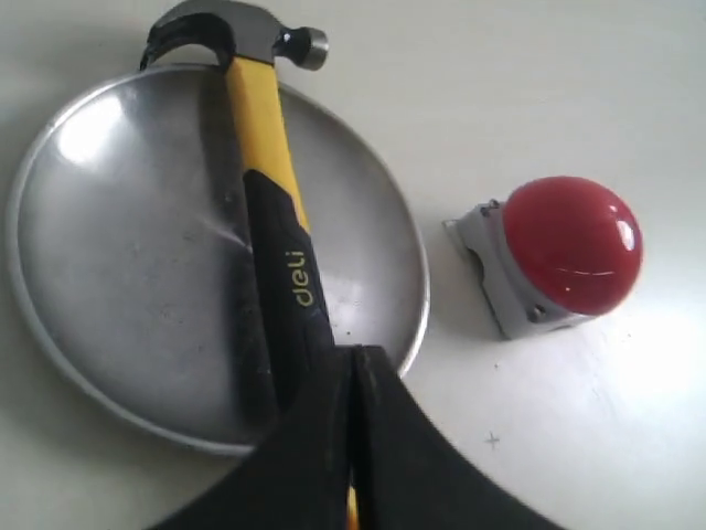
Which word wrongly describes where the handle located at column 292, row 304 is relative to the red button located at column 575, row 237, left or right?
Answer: right
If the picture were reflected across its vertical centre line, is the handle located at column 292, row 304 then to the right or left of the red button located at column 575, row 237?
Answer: right
